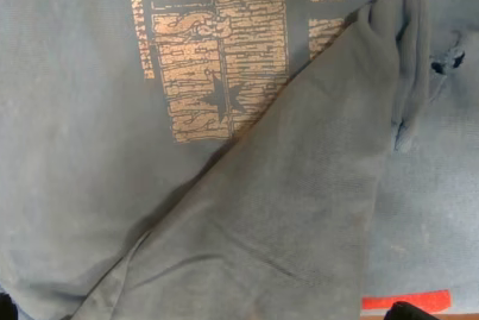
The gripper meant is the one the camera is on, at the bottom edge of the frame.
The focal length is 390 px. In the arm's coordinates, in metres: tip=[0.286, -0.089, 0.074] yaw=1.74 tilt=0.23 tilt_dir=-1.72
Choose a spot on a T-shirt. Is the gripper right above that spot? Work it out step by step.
T-shirt: pixel (250, 149)
Where the gripper would land: (236, 203)
Error right in the picture ≈ 0.004 m
Error up in the picture ≈ 0.022 m
Picture right, in the arm's axes = (cos(yaw), sin(yaw)) = (cos(1.74), sin(1.74)) = (-0.168, 0.986)
Picture up, in the arm's axes = (-sin(yaw), cos(yaw)) = (-0.986, -0.168)
Move = error right · picture right + error up · picture up = 0.004 · (-0.168, 0.986) + 0.022 · (-0.986, -0.168) = (-0.022, 0.000) m
Target = tip + move = (0.286, -0.089) + (-0.022, 0.000) = (0.264, -0.089) m
Length of the move = √((-0.022)² + 0.000²) = 0.022 m
Lined up (within 0.02 m)? 0.022 ≥ 0.02, so no
